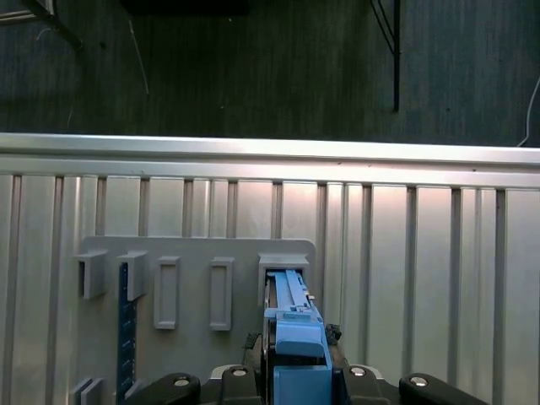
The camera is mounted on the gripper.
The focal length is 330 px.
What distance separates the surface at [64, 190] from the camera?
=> Approx. 0.299 m
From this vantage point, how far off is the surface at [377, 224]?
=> Approx. 0.295 m
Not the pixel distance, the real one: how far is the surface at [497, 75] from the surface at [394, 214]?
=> Approx. 1.165 m
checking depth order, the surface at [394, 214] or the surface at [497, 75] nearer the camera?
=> The surface at [394, 214]
